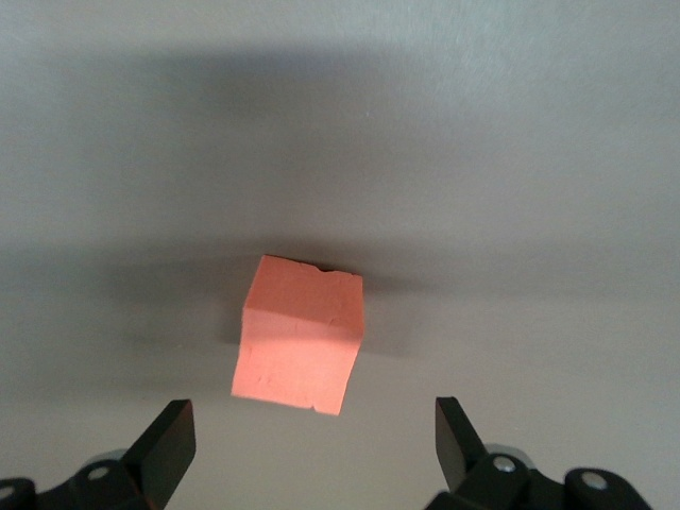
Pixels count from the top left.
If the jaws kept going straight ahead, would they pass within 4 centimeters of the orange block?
yes
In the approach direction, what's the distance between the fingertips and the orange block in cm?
approx. 5.2 centimeters
